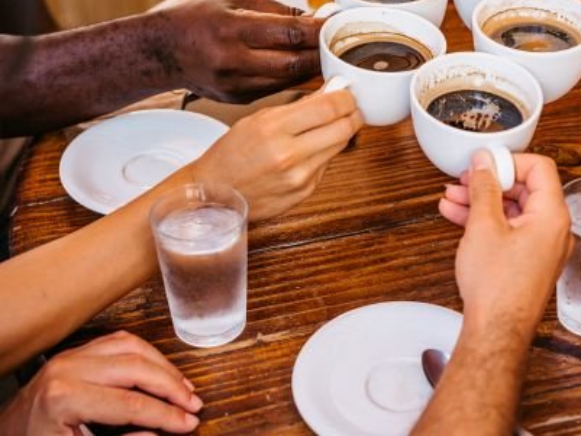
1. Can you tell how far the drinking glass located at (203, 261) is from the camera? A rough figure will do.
112 cm
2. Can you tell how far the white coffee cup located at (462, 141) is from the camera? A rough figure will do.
116 cm
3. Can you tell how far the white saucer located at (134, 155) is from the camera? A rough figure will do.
133 cm
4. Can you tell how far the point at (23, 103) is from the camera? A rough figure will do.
138 cm
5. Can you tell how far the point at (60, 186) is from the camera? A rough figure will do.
129 cm
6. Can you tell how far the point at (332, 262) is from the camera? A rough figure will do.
123 cm
